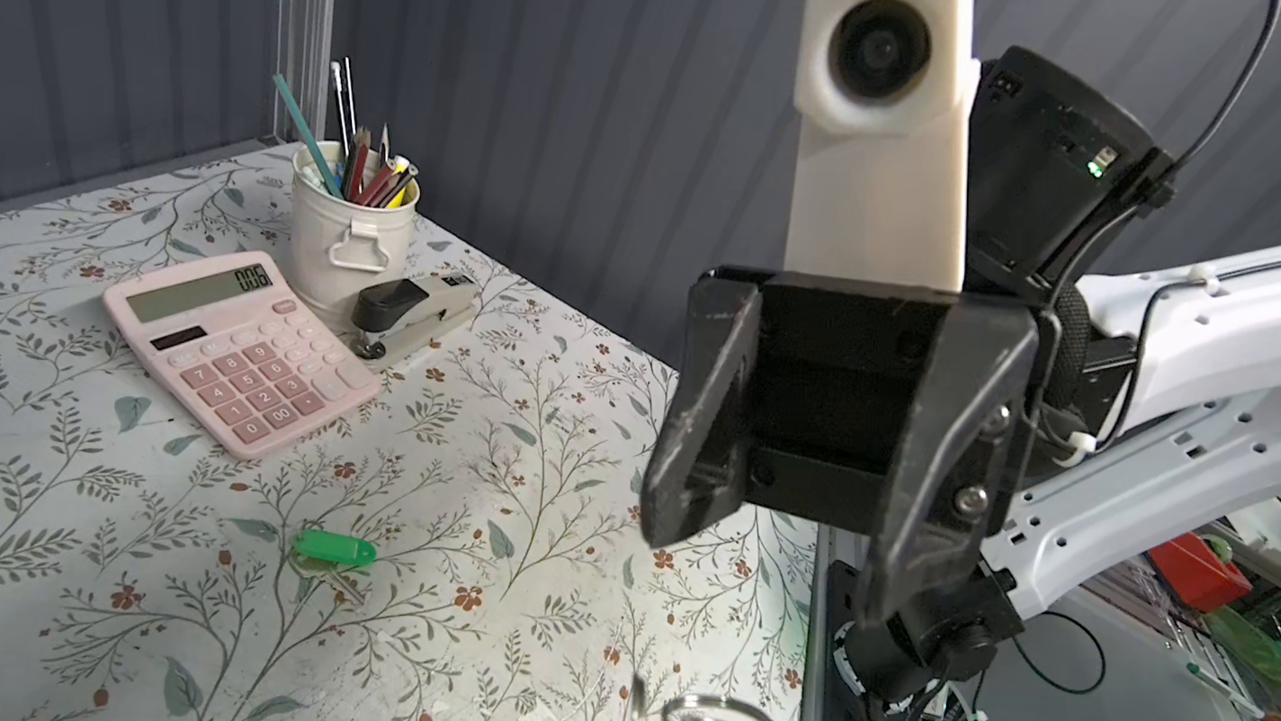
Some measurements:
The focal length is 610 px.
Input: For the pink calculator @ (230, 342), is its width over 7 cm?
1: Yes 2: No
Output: 1: Yes
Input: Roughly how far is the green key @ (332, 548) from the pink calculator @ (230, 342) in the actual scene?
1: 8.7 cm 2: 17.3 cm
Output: 2: 17.3 cm
